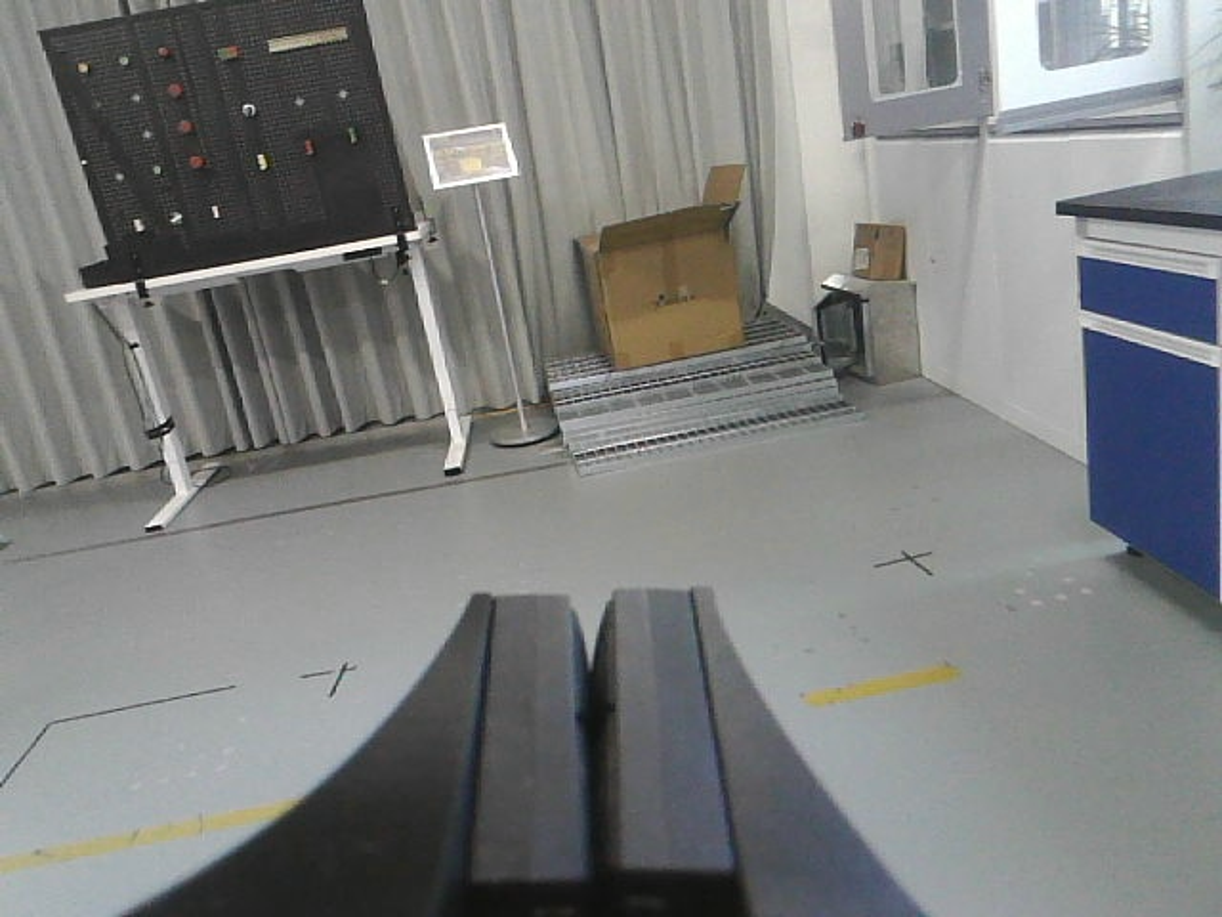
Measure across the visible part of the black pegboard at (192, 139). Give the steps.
True span ≈ 97.9 cm
Edge pixels: (78, 160), (384, 104)
Span in pixels = √((384 − 78)² + (160 − 104)²) = 311 px
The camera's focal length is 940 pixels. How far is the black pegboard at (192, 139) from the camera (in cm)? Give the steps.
Distance from the camera = focal length × true span ÷ span in pixels = 940 × 97.9 ÷ 311 = 295.9 cm
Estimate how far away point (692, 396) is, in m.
3.249
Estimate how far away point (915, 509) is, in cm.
241.8
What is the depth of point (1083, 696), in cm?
161.2
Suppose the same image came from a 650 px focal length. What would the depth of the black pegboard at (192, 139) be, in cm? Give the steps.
Distance from the camera = focal length × true span ÷ span in pixels = 650 × 97.9 ÷ 311 = 204.6 cm
